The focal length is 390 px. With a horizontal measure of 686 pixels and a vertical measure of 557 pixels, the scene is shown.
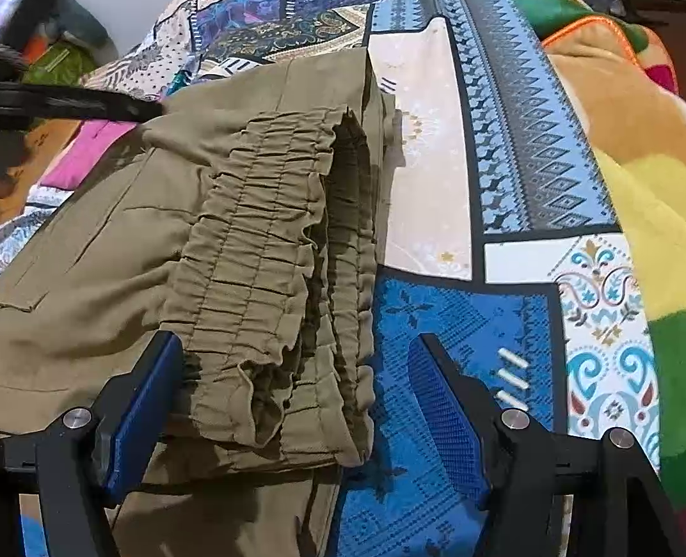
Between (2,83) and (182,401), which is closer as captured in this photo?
(182,401)

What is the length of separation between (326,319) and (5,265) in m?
0.481

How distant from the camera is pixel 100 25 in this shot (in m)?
1.213

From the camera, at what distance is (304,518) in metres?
0.108

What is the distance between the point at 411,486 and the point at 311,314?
0.072 meters

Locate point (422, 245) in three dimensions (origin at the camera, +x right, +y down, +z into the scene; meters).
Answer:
(0.042, -0.017, 0.206)

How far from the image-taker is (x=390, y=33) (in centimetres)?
35.2

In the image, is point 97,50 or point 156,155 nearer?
point 156,155

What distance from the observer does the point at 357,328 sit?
13.9 centimetres

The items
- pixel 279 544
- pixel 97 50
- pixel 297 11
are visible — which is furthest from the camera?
pixel 97 50

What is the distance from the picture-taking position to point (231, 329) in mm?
122

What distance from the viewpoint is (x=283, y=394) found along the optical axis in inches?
4.56

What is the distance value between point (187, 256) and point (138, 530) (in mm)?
100

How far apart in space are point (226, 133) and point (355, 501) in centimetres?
16.1

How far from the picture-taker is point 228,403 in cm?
10.8

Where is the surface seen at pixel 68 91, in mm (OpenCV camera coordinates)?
(-154, -105, 166)

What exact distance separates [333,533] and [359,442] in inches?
1.41

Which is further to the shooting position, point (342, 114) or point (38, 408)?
point (342, 114)

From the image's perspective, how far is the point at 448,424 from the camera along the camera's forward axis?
0.290 ft

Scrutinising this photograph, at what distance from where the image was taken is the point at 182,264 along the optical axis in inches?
5.21

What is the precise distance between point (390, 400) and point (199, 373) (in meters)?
0.074

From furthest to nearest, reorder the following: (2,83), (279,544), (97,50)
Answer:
(97,50) > (2,83) > (279,544)

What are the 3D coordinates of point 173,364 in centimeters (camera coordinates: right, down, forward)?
(-4.6, 2.4, 10.0)
